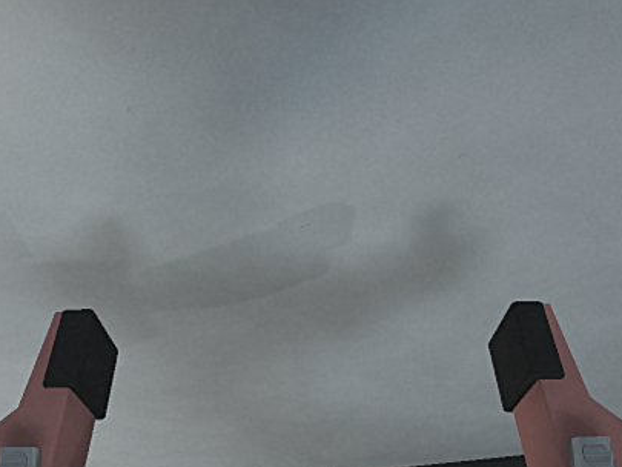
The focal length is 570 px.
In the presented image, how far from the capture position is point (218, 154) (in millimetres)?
146

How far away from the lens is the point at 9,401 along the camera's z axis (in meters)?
0.284

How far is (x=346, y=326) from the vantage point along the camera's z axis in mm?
233

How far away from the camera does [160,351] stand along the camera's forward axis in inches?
9.60

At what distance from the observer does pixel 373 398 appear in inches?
12.04

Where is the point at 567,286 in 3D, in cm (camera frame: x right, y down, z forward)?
(9.5, 1.9, 21.5)

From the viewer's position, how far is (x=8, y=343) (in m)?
0.231

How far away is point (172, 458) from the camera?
0.382 metres

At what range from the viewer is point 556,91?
134mm

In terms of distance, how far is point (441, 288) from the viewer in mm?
211
